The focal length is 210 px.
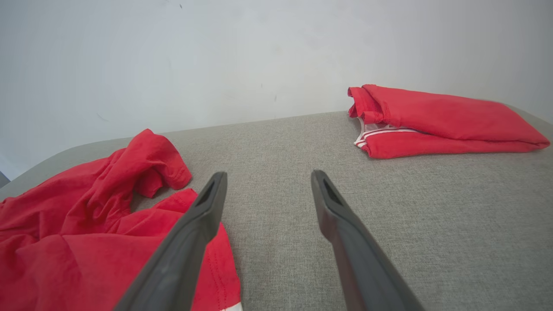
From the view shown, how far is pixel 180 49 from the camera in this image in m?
0.497

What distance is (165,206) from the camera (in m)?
0.199

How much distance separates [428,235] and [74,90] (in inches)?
33.27

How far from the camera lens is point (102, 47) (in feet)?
1.686

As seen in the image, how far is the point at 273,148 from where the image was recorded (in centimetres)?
29.7

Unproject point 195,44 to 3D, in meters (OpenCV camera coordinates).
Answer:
(-0.186, -0.253, 0.487)

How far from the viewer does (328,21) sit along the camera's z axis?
17.25 inches

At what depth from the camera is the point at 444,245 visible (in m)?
0.154

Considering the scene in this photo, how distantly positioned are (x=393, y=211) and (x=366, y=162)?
0.228ft

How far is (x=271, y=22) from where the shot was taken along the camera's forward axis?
1.473 feet

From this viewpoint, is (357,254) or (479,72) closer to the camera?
(357,254)

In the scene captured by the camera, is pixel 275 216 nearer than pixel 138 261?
No

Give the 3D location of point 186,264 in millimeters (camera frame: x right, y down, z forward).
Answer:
(-27, 33, 63)

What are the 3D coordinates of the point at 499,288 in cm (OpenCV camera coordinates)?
(14.3, 8.6, 12.7)

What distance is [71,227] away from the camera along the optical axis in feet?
0.631

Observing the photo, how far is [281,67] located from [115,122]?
1.694 feet

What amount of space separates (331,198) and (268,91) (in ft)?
1.553

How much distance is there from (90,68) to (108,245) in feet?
1.969

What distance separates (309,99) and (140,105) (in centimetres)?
46.2

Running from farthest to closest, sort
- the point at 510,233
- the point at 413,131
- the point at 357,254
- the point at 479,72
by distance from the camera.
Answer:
the point at 479,72
the point at 413,131
the point at 510,233
the point at 357,254

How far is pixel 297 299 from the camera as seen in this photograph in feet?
0.470

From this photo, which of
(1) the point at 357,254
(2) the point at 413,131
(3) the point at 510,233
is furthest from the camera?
(2) the point at 413,131

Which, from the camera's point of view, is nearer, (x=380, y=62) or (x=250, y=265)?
(x=250, y=265)
